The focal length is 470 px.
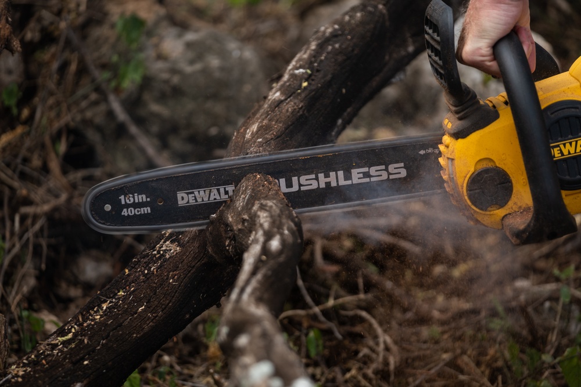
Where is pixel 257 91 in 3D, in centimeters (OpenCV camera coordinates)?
(-23, -70, 321)

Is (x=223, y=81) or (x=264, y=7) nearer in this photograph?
(x=223, y=81)

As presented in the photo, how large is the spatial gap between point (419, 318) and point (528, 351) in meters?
0.54

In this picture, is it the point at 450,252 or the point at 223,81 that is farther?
the point at 223,81

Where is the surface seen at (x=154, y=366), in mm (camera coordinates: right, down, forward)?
(-637, 812, 2176)

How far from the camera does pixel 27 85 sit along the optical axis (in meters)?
3.01

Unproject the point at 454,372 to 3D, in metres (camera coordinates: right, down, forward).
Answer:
(0.73, 0.80, 2.06)

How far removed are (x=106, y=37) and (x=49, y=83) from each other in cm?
56

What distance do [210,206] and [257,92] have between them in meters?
1.72

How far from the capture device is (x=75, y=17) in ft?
10.4

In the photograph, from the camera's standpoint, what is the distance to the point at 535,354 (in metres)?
1.84

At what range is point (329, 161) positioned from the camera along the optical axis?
165 cm

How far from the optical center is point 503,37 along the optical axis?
1307 millimetres

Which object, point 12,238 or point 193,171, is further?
point 12,238

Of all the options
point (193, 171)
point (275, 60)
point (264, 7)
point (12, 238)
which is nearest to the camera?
point (193, 171)

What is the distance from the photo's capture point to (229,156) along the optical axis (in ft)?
6.26

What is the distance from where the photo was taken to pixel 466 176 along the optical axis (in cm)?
143

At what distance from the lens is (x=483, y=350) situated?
2.17 metres

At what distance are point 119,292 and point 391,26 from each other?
1.74 meters

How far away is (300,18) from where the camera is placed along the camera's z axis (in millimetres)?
4152

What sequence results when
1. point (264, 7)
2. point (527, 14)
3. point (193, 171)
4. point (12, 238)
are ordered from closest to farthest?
point (527, 14) < point (193, 171) < point (12, 238) < point (264, 7)

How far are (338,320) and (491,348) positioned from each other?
0.72m

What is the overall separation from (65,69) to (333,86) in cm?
206
